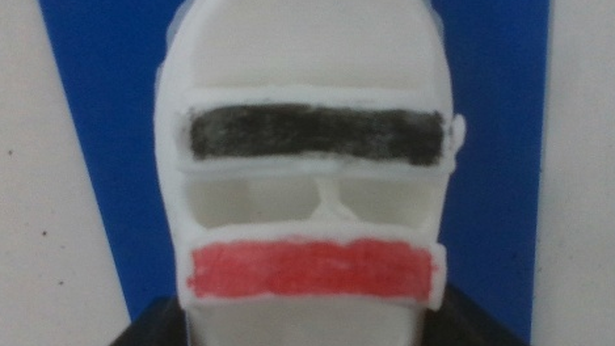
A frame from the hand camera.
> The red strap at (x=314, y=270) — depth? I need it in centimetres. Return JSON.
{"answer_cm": 8.9}
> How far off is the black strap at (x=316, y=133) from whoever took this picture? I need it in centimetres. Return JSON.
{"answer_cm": 9.2}
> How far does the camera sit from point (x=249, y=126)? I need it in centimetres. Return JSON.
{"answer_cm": 9.1}
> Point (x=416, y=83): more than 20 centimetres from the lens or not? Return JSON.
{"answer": false}
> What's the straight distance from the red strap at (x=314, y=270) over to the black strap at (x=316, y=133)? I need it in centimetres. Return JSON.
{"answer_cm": 2.1}
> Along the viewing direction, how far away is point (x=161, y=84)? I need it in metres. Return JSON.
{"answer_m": 0.103}
